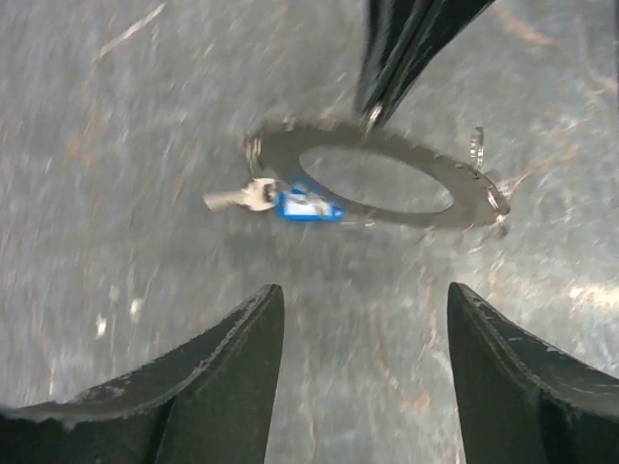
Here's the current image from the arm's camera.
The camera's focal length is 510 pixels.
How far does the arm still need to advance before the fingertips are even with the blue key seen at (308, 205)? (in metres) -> 0.154m
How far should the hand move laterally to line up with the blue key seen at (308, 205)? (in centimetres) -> left: 3.9cm
